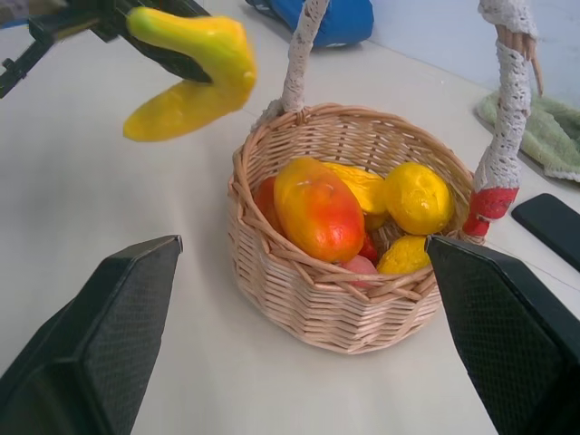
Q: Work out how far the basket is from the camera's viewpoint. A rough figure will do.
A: Approximately 22 centimeters.
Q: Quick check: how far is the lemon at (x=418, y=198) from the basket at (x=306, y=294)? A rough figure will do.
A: Approximately 12 centimeters.
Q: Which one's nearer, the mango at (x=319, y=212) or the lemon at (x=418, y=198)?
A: The mango.
